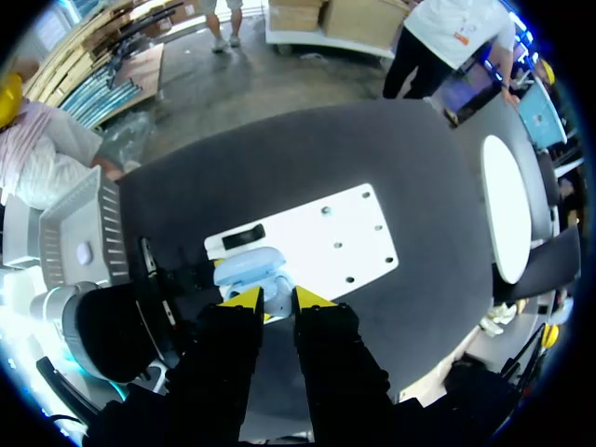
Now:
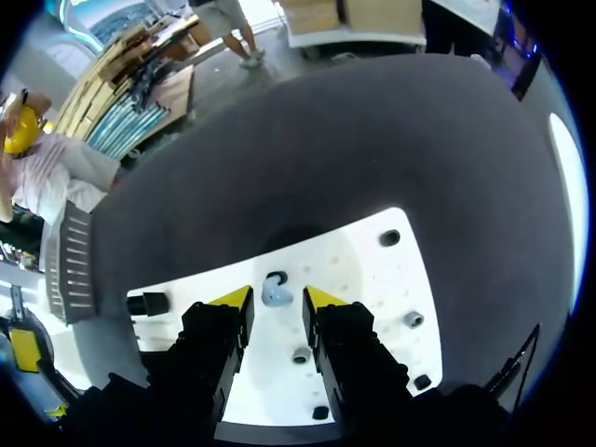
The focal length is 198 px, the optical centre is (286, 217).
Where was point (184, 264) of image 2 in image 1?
[264, 209]
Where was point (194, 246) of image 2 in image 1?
[271, 199]
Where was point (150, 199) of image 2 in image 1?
[220, 170]
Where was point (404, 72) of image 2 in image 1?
[375, 114]
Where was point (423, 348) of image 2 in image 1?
[384, 243]
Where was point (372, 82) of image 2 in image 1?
[358, 120]
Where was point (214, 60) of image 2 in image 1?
[185, 41]
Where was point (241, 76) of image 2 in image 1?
[212, 62]
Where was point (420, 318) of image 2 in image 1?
[380, 228]
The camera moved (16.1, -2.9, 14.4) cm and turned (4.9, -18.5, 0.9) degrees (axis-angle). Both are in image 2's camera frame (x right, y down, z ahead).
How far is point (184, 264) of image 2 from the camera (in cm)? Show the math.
Match in image 1: (264, 209)
Lens distortion: too large to triangulate
Estimated depth ≈ 16.4 cm
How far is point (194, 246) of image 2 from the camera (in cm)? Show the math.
Match in image 1: (271, 199)
Lens distortion: too large to triangulate
Estimated depth ≈ 16.5 cm
